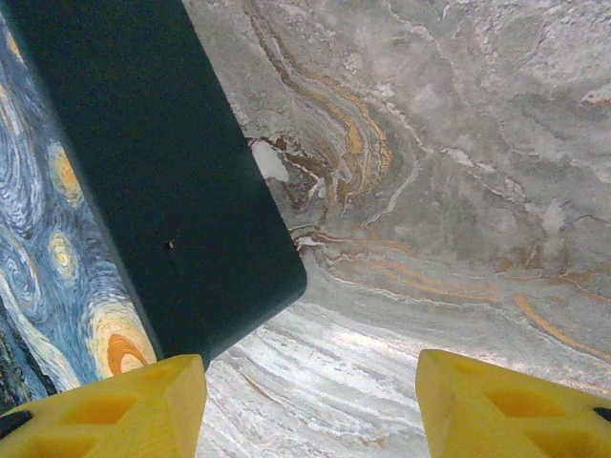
<question>ok so the spot at [289, 93] and the spot at [183, 218], which one is further away from the camera in this shot</question>
<answer>The spot at [289, 93]</answer>
<question>What is the depth value of the spot at [499, 23]? A rough figure will do.</question>
<answer>105 millimeters</answer>
<question>Tell me the distance from the camera to the spot at [274, 257]. A rough figure will do.</question>
<answer>144 millimeters</answer>
